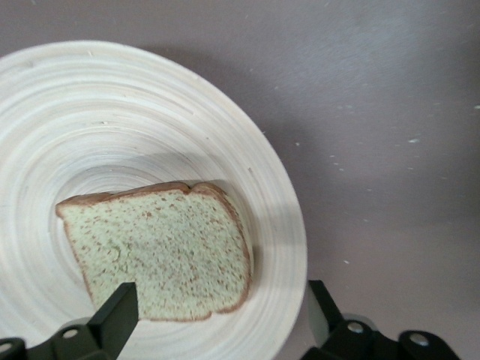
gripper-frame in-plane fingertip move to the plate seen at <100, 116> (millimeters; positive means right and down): -90, -100
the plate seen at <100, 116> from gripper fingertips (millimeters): 146
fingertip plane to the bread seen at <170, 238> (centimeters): 5.8
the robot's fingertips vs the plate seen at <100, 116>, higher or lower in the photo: lower
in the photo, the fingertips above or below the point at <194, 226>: below
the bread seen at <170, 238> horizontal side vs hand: left
